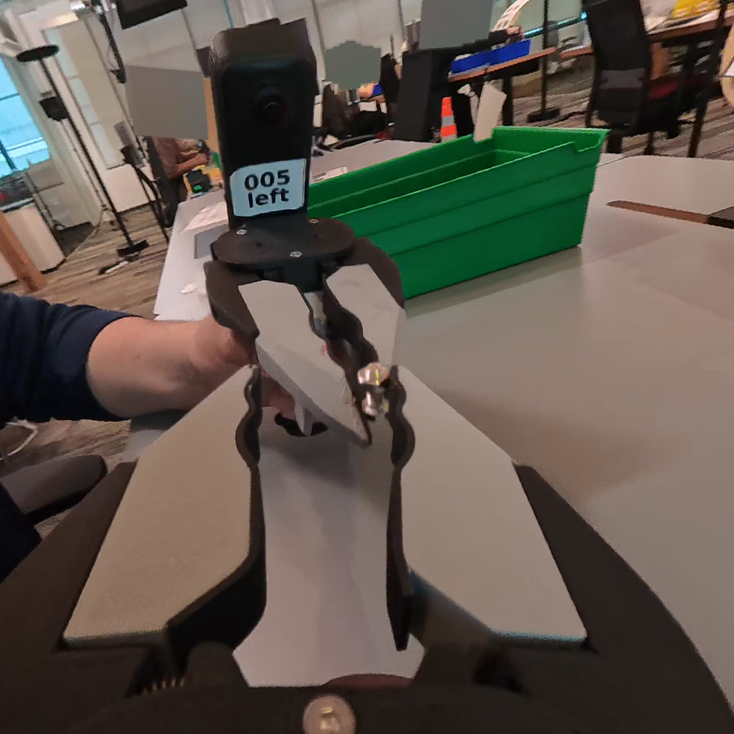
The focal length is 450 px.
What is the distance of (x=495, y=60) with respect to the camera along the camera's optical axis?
426.3 centimetres

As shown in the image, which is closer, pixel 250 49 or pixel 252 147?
pixel 250 49

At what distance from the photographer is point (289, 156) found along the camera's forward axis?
232mm

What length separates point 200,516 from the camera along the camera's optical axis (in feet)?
0.248

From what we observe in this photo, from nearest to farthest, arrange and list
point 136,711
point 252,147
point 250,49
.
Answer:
1. point 136,711
2. point 250,49
3. point 252,147

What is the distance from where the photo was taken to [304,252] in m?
0.228

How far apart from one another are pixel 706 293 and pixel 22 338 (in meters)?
0.542

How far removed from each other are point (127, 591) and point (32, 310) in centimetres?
40.4

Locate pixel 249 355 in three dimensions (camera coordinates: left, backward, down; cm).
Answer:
(7.4, -27.2, -0.6)

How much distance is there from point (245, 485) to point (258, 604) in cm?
2.2

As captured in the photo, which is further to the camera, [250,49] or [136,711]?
[250,49]

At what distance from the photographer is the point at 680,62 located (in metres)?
2.566

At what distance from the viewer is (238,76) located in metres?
0.194

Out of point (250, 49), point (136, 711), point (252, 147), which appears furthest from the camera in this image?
point (252, 147)

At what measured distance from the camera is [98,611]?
58mm

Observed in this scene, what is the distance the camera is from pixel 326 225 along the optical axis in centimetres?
25.5

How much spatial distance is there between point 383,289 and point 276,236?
2.71 inches

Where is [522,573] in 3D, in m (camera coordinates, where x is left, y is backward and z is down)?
(-0.024, -0.071, 0.033)

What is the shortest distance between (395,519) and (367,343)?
4.29 inches

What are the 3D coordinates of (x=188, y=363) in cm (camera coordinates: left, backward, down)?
(13.6, -32.9, -0.2)

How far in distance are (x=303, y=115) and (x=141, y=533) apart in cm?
20.5

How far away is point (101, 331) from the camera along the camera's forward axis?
36.5cm
